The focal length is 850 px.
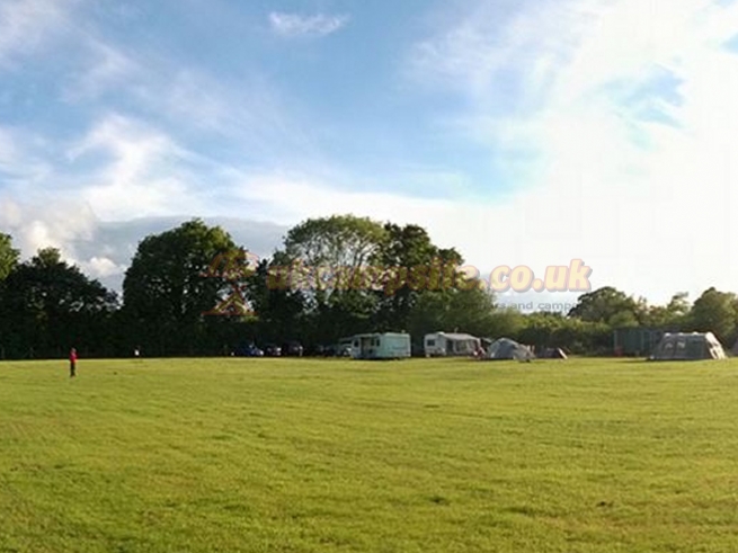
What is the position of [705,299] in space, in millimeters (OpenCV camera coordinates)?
(30124, 2020, 75334)

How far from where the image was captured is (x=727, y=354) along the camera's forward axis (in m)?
64.7

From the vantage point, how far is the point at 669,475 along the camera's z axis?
32.4 ft

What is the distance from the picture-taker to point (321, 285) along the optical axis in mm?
79859

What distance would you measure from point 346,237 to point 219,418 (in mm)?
62446

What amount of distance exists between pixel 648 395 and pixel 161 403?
39.9ft

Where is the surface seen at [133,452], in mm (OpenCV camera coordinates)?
(-3439, 2571, 12554)

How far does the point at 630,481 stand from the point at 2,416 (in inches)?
518

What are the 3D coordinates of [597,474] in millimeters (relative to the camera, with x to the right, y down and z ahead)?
(2735, 2372, 10096)

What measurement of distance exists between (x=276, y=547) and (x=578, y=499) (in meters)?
3.31

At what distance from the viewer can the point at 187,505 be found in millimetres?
8966

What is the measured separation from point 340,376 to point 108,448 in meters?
21.0

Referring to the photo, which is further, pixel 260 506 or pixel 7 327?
pixel 7 327

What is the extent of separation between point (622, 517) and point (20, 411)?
14.5 m

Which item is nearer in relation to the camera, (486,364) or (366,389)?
(366,389)

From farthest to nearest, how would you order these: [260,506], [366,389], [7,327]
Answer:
[7,327] > [366,389] > [260,506]

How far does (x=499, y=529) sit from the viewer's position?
7660mm

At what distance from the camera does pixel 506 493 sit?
9158mm

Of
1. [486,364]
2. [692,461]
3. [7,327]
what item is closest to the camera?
[692,461]

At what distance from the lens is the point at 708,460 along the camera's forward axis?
35.9ft

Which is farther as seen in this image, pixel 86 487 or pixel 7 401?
pixel 7 401

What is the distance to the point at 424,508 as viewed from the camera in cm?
854

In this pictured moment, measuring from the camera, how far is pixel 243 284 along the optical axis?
79.8 metres
